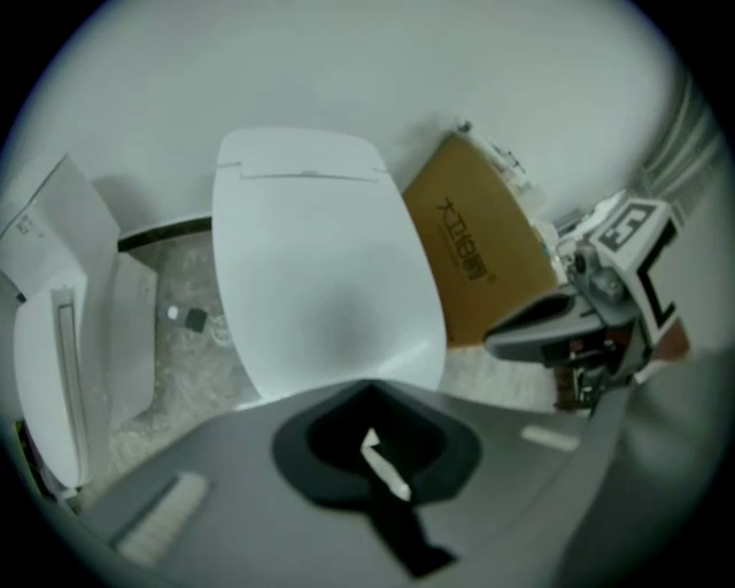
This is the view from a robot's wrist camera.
Next: depth of the point at (523, 286) minus depth of the point at (427, 293).
=> approximately 9.2 centimeters
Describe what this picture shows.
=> A wide-angle view from a gripper shows a white toilet with its lid closed, a cardboard box leaning to its right, another white fixture on the left, and parts of the gripper in front.
Distance of the point at (427, 186) from the lens?
=> approximately 65.7 centimeters
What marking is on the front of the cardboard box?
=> It has dark Chinese characters printed on it.
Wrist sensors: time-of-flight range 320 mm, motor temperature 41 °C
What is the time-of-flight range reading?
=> 320 mm
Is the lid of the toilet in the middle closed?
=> Yes, the lid is down.
